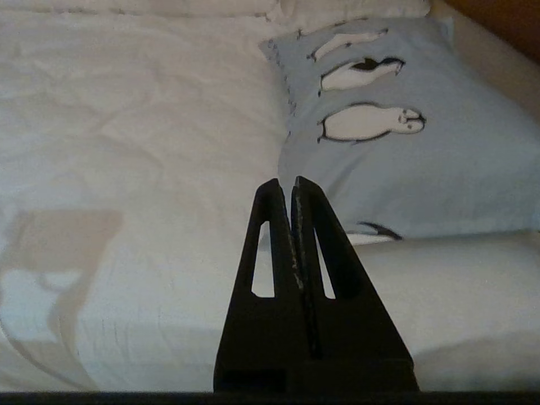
What is the Euclidean distance between the surface at <462, 324> and the surface at <183, 336>? Spell it out.
thirty-one centimetres
Please report the distance between the lens and the surface at <515, 295>. Spell it out.
forty-one centimetres
If I'm looking through this camera, how far away is the surface at <183, 336>? Spell it out.
forty centimetres
What's the camera depth reading for the surface at <158, 387>? Spell it out.
forty-three centimetres
am i right that the surface at <462, 324> is further from camera than the surface at <117, 58>
Yes or no?
no
